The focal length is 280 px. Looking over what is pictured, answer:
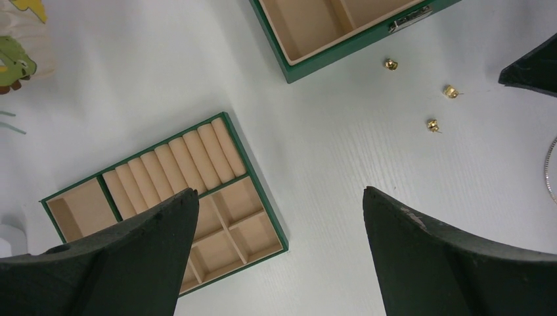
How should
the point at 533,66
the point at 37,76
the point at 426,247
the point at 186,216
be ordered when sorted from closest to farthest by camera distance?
1. the point at 426,247
2. the point at 186,216
3. the point at 37,76
4. the point at 533,66

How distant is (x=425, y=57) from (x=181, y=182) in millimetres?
283

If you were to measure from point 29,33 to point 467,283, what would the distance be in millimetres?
275

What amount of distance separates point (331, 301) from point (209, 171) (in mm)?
196

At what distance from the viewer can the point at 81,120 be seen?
0.309m

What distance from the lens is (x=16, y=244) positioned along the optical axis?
0.311m

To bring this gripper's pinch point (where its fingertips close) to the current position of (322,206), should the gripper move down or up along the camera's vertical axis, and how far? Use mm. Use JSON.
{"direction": "down", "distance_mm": 33}

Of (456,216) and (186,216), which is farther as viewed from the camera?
(456,216)

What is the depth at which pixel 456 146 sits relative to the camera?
297 millimetres

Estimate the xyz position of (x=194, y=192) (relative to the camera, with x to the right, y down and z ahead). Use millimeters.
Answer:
(-45, 17, 143)

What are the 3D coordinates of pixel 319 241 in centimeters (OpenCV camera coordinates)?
(4.0, 9.0, 31.0)

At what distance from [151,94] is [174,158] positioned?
0.077 meters

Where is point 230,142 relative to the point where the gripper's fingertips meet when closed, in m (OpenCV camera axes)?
(-0.051, -0.035, 0.136)

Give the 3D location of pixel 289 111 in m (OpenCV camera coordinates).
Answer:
(0.007, -0.050, 0.301)

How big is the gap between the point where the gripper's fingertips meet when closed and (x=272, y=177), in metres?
0.158

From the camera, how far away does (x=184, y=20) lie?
29.8 centimetres

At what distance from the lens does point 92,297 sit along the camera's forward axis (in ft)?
0.218

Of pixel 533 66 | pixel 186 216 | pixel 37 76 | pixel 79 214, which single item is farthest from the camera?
pixel 79 214

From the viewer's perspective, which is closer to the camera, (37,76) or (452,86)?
(37,76)

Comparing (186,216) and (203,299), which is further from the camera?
(203,299)

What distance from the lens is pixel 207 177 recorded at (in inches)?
11.39

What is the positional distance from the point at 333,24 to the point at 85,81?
272mm

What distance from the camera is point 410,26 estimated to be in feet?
0.950

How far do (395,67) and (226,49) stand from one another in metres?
0.176

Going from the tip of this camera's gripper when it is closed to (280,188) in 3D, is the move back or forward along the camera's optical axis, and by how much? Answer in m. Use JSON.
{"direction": "forward", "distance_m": 0.158}

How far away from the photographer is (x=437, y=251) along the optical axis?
77 millimetres

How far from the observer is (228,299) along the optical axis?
0.319 m
